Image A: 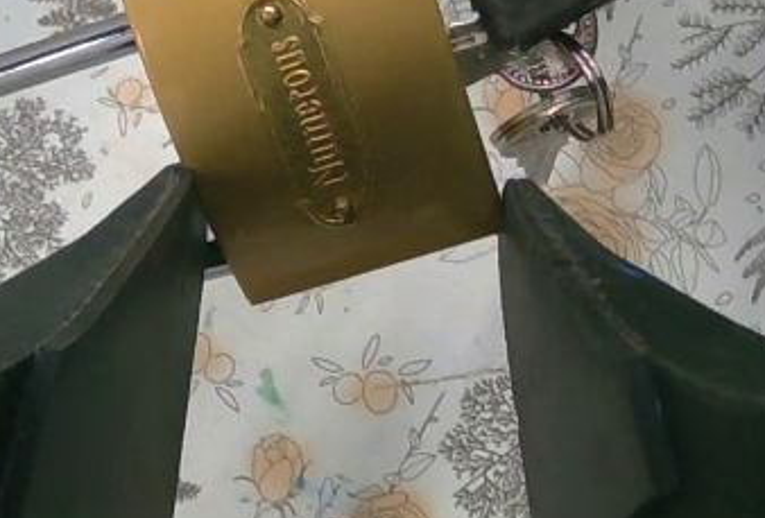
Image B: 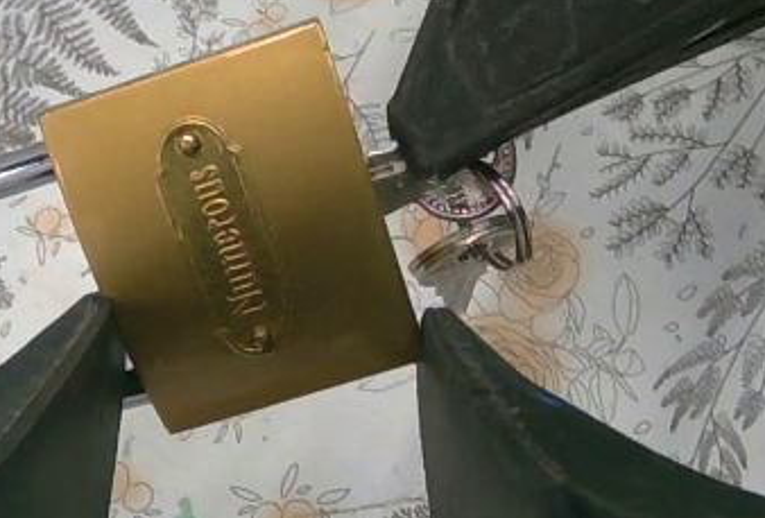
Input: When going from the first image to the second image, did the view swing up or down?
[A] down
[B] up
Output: B
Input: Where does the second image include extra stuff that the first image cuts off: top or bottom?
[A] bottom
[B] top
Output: B
